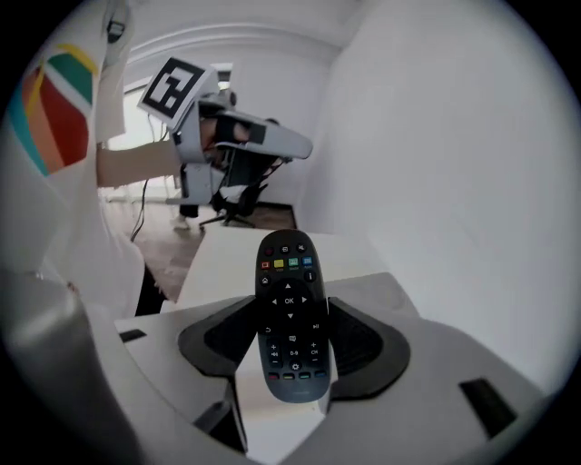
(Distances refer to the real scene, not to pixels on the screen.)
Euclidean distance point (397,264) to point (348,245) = 7 inches.
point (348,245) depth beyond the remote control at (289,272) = 15 inches.
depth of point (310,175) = 56 inches.
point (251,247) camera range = 14 inches.
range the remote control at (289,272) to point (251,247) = 12 inches.
